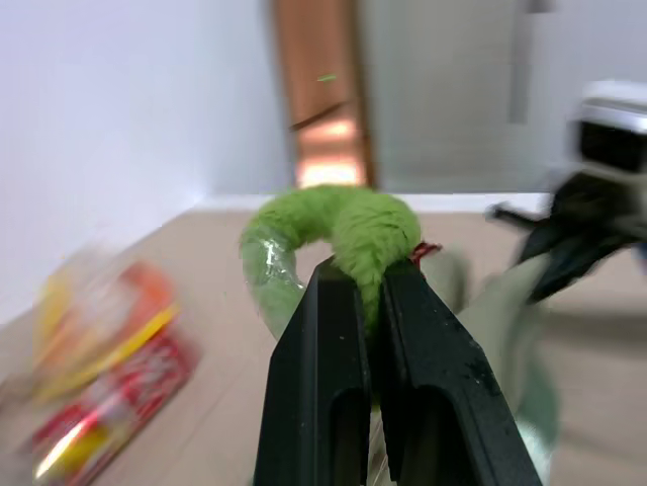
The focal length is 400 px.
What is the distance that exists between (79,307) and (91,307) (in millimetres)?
11

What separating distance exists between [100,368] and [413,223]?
35.6 centimetres

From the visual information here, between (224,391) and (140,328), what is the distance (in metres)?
0.102

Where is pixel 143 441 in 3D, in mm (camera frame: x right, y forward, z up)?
(-150, 328, -164)

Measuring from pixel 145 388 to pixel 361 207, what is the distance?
0.332 meters

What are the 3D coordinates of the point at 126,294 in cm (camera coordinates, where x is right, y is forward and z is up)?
(-19.9, 40.2, -5.0)

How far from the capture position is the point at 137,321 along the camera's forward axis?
0.387 m

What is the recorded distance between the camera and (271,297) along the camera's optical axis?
0.369 ft

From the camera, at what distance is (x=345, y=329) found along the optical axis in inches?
2.57

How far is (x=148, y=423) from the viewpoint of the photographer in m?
0.345

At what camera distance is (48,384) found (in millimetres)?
376

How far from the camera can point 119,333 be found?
37.3 centimetres

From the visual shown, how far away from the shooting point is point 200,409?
35.2cm

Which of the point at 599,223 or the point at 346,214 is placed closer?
the point at 346,214

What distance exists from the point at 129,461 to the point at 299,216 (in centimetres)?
30.7

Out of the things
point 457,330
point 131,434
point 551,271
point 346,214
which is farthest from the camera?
point 131,434

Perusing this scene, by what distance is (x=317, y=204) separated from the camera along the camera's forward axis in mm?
110

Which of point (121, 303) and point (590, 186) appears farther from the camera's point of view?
point (121, 303)

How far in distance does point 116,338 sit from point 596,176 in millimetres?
401

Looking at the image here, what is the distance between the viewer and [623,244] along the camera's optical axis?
0.234m

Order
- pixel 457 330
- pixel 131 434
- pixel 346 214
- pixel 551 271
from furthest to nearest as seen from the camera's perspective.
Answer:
pixel 131 434 > pixel 551 271 > pixel 346 214 > pixel 457 330

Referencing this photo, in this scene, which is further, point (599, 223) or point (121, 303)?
point (121, 303)

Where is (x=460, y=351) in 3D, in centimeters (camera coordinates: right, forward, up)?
(2.2, 6.3, -1.7)
